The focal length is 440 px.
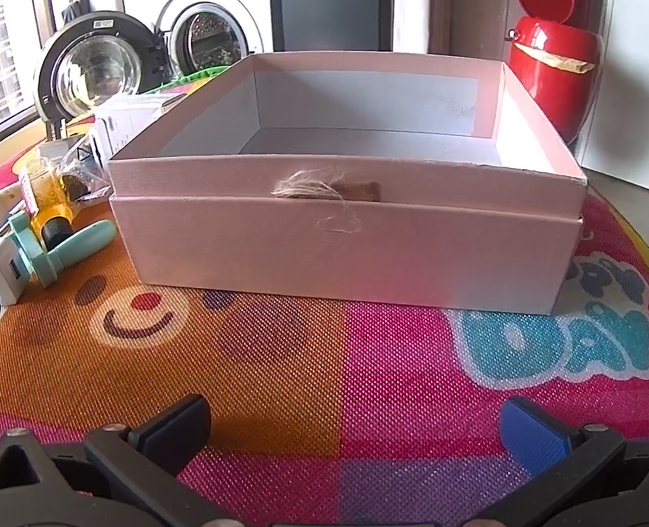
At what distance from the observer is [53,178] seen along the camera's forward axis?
0.25 meters

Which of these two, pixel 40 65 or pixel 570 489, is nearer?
pixel 570 489

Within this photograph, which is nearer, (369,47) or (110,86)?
(369,47)

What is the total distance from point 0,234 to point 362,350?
263 millimetres

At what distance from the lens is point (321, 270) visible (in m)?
0.19

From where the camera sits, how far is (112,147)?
0.877 ft

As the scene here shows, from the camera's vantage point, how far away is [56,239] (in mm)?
233

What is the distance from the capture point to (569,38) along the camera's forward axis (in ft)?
2.88

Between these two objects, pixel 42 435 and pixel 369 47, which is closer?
pixel 42 435

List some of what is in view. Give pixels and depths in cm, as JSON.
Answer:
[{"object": "bright play mat", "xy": [349, 359], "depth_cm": 17.2}, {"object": "pink box", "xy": [349, 246], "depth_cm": 17.7}]

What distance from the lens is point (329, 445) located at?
5.59 inches

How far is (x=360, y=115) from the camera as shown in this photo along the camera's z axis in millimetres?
335

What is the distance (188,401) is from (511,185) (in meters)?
0.13

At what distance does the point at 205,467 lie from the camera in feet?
0.45

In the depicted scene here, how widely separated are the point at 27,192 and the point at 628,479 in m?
0.33

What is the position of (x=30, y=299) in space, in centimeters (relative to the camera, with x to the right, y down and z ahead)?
(-16.9, 1.7, 21.3)

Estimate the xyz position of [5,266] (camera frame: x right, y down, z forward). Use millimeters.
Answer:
(-180, -2, 202)

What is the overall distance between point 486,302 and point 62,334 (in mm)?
202
